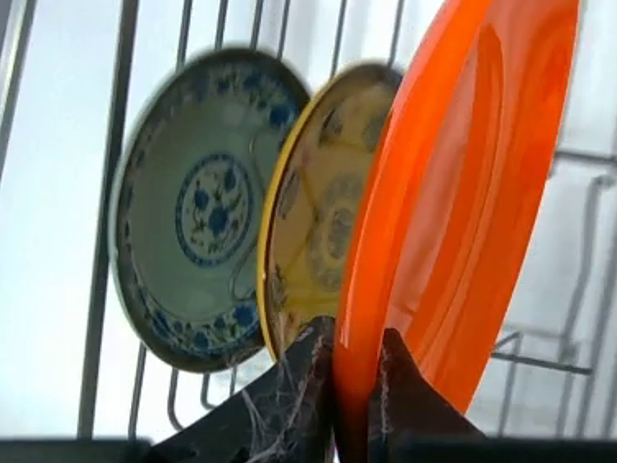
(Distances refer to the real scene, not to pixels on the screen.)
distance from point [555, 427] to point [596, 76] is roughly 19 centimeters
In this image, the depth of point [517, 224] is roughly 21 centimeters.
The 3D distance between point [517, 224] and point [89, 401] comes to 31 centimeters.
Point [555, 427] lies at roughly 34 centimeters from the camera.
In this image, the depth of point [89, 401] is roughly 42 centimeters.
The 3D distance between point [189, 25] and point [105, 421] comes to 25 centimeters.
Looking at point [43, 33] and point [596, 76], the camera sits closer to point [596, 76].
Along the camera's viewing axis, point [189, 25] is 39 centimeters out.
